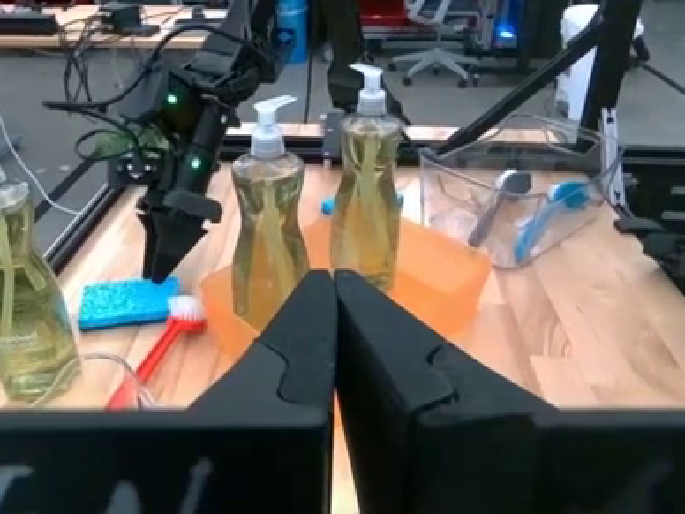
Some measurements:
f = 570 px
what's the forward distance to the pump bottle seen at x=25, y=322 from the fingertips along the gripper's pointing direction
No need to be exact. Around 32 cm forward.
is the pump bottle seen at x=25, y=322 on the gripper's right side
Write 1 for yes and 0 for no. 0
